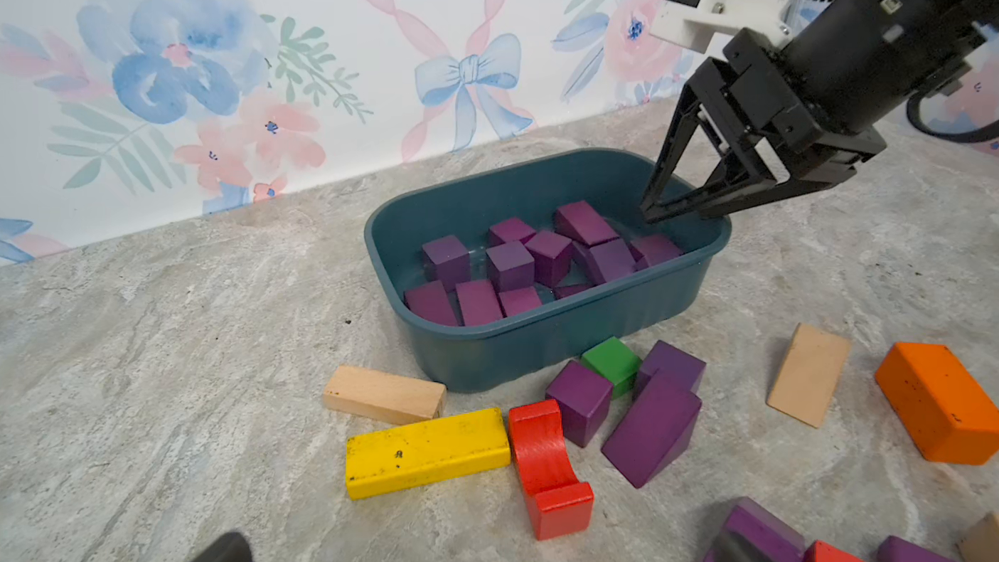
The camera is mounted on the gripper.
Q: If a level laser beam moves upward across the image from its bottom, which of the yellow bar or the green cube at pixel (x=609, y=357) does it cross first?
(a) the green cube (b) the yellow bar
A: b
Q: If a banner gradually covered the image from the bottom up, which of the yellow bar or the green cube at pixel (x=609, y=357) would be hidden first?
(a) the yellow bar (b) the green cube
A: a
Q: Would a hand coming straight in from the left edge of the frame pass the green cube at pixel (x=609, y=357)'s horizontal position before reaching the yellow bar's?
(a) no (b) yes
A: a
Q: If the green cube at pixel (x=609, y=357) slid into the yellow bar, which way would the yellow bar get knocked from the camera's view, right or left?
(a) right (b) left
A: b
